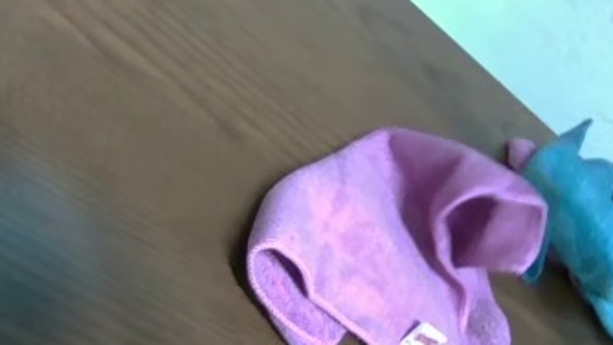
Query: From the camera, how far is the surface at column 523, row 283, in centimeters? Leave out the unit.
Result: 56.5
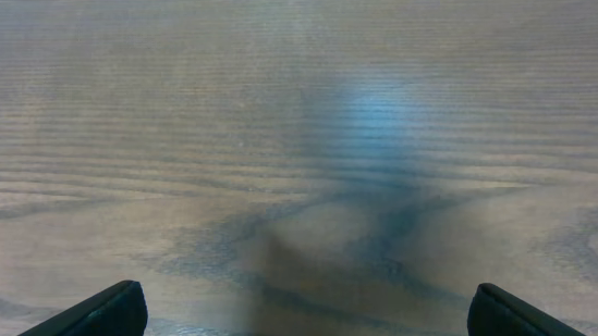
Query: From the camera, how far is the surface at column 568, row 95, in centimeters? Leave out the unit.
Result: 22.9
